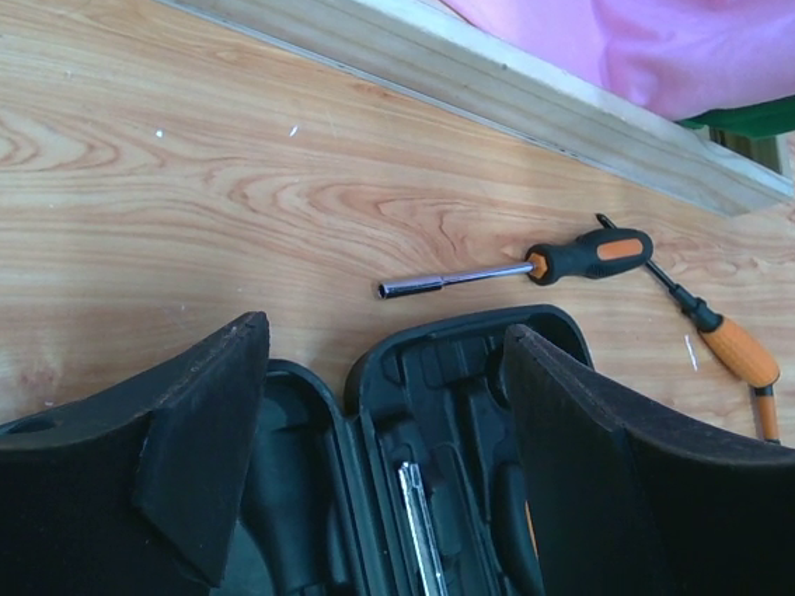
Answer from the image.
Sideways adjustment for the orange handle @ (741, 354)? (in centimeters) No need to be exact. Digits only. Positive means left.

-25

How far ahead, along the approach direction, is the orange handle @ (741, 354) from the gripper fingers? (in centimeters) No need to be exact. Digits only.

13

